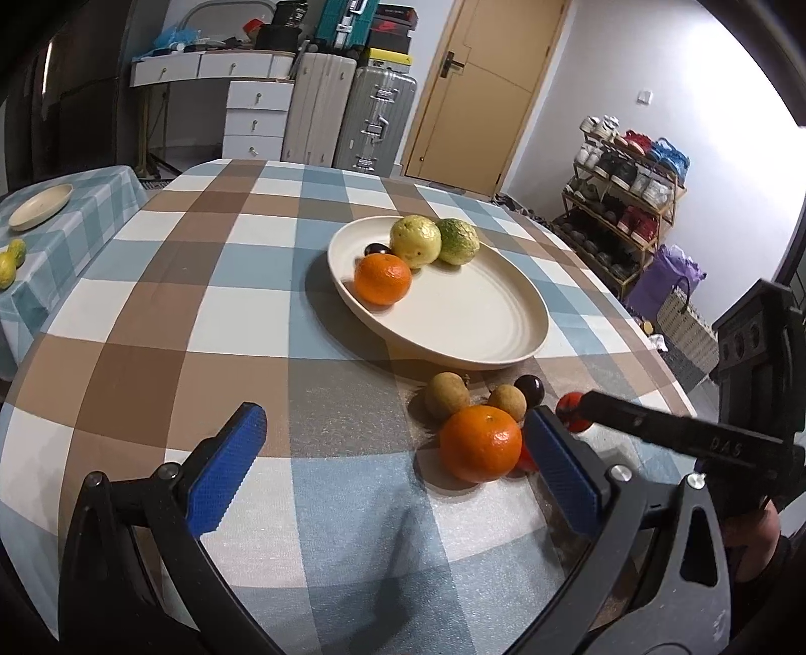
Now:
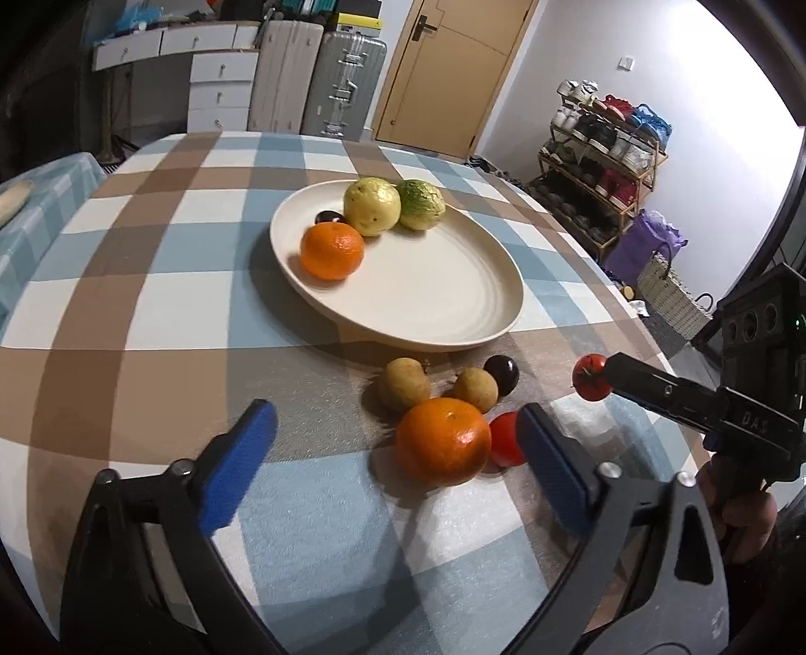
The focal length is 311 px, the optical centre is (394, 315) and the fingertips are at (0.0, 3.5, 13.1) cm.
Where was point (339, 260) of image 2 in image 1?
[391, 287]
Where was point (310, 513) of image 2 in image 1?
[361, 503]
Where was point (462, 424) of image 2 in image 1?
[499, 426]
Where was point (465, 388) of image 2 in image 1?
[499, 400]
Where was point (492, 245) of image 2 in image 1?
[520, 280]
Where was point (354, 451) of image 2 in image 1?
[402, 451]
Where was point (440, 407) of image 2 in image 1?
[479, 412]
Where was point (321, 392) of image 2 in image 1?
[373, 400]
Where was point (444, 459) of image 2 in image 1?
[484, 454]
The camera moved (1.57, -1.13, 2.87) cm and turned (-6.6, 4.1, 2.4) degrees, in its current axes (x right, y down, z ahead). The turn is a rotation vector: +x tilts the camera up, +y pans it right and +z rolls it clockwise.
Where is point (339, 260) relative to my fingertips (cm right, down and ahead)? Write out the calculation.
Match in image 1: (391, 287)
Lens distortion: small
Corrected for the turn = (391, 287) rotated by (6.6, -4.1, -2.4) degrees = (366, 251)
Shift in x = 366 − 339 = 27 px
Pixels from centre = 366 − 394 = -28 px
Depth = (focal length × move right − pixels from centre × move ahead) ÷ shift = (311 × 1.57 − (-28) × 2.87) ÷ 27 = (488.27 − (-80.36)) ÷ 27 = 568.63 ÷ 27 = 21.1 cm
Right of the camera = (x − centre x) × depth ÷ focal length = (339 − 394) × 21.1 ÷ 311 = -3.7 cm
Down from the camera = (y − centre y) × depth ÷ focal length = (260 − 315) × 21.1 ÷ 311 = -3.7 cm
Offset = (right, down, depth) − fingertips = (-3.7, -3.7, 21.1) − (0.0, 3.5, 13.1) = (-3.7, -7.2, 8.0) cm
If I closed now, would that point be between the fingertips? no
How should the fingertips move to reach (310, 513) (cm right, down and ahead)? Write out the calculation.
Match in image 1: (361, 503)
Lens distortion: too large to triangulate
Estimated depth ≈ 12.2 cm
Right of the camera ≈ -4.0 cm
Down from the camera ≈ 9.4 cm
Offset = (right, down, depth) − fingertips = (-4.0, 9.4, 12.2) − (0.0, 3.5, 13.1) = (-4.0, 5.9, -0.9) cm
If I closed now, would that point be between the fingertips? no
